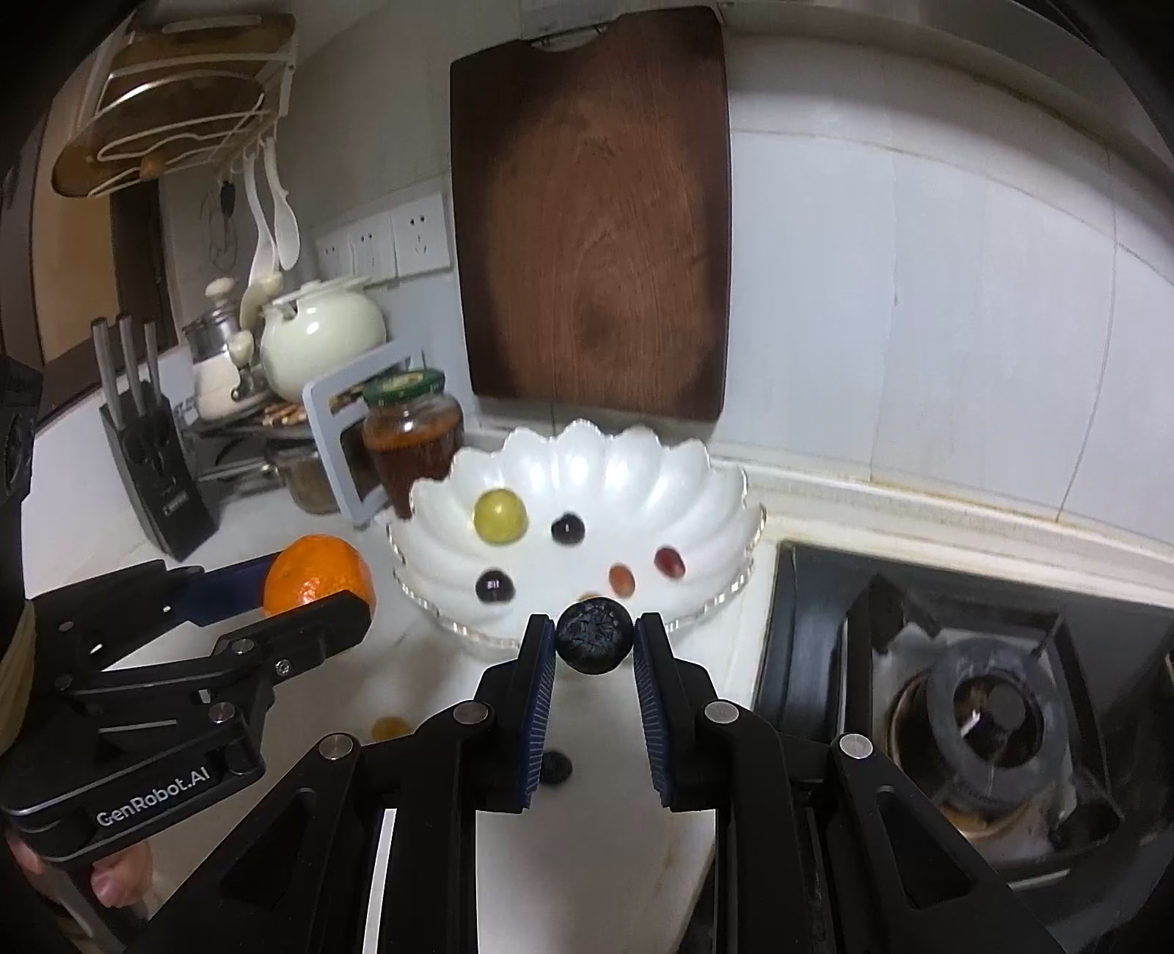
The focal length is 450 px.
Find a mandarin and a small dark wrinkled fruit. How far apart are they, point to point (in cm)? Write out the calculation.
Mandarin: pixel (318, 574), depth ~ 13.0 cm
Small dark wrinkled fruit: pixel (593, 635), depth ~ 12.0 cm
Difference across the image ~ 9.3 cm
Depth difference = 13.0 - 12.0 = 1.0 cm
Total distance = sqrt(difference across the image**2 + depth difference**2) = sqrt(9.3**2 + 1.0**2) = 9.4 cm
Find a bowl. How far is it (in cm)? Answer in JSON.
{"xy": [705, 485], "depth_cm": 39.6}
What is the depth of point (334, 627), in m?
0.119
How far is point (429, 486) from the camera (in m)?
0.384
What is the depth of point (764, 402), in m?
0.394
